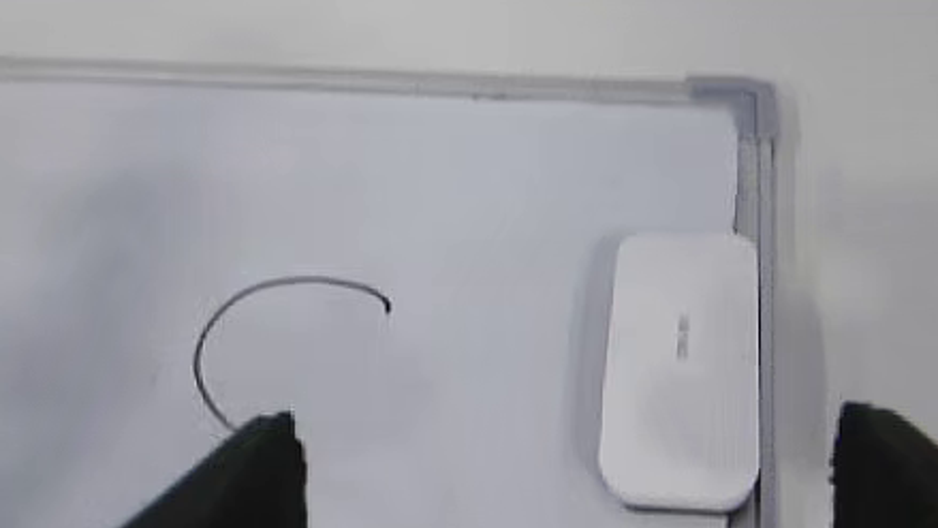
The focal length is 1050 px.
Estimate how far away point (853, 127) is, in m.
0.55
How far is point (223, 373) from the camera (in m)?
0.47
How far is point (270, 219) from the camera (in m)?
0.53
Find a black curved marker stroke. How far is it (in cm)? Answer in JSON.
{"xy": [285, 281], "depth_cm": 50.3}
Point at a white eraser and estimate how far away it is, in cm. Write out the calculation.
Position in the image: (680, 387)
Endpoints: (605, 373), (757, 373)
Size in pixels = 757 - 605 = 152 px
True size ≈ 6.3 cm
Depth = focal length * true size / size in pixels = 1050 * 6.3 / 152 = 43.5 cm
